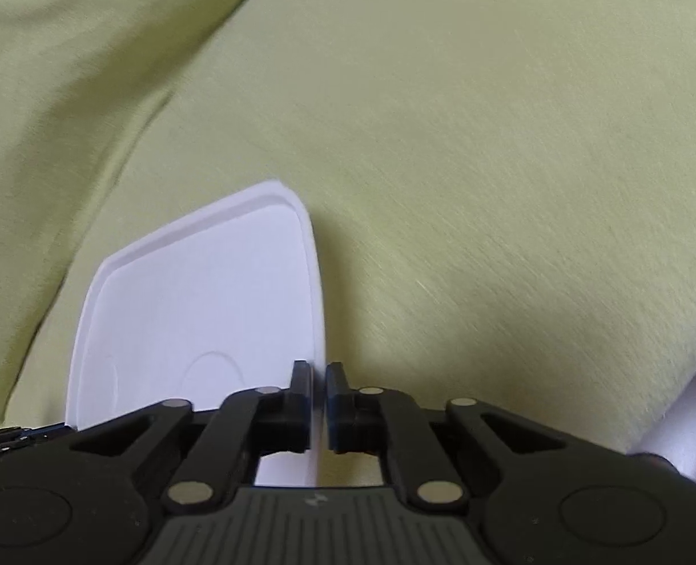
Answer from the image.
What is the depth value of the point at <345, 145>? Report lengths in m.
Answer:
0.259 meters
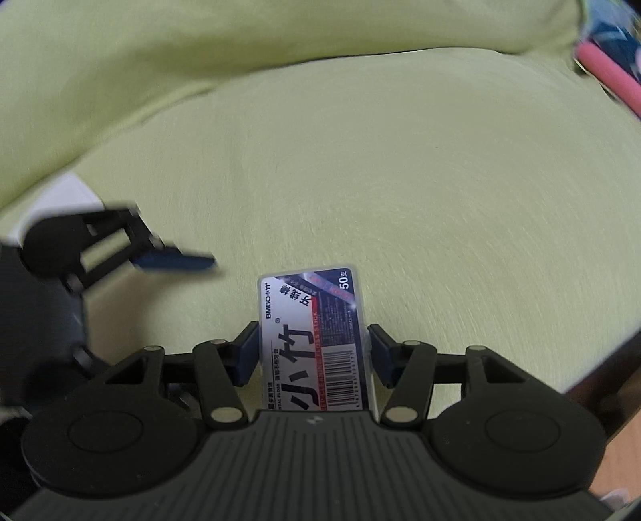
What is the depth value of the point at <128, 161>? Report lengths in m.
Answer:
0.350 meters
